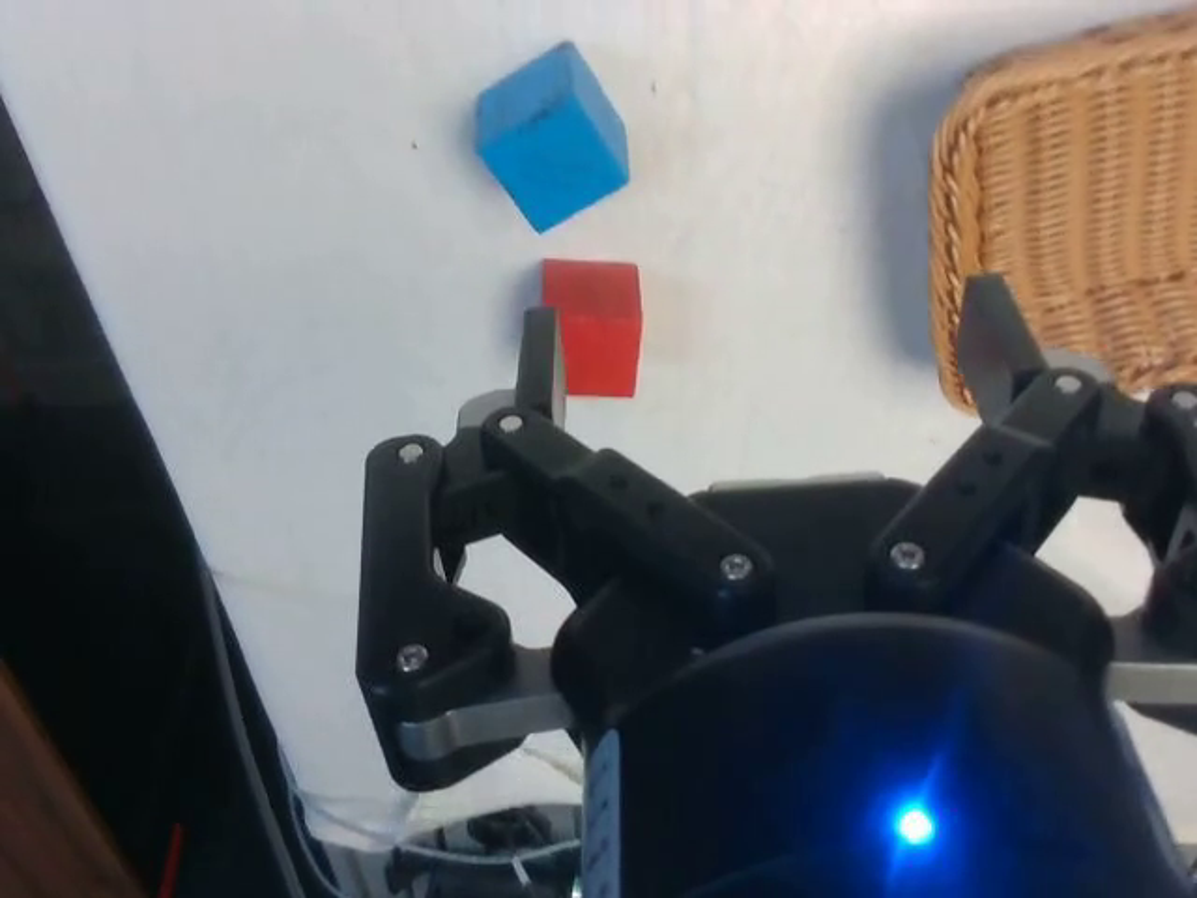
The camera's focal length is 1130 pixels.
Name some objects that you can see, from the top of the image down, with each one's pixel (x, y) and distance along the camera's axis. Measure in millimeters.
blue cube: [548, 131]; 474 mm
brown wicker basket: [1067, 173]; 533 mm
red cube: [597, 304]; 551 mm

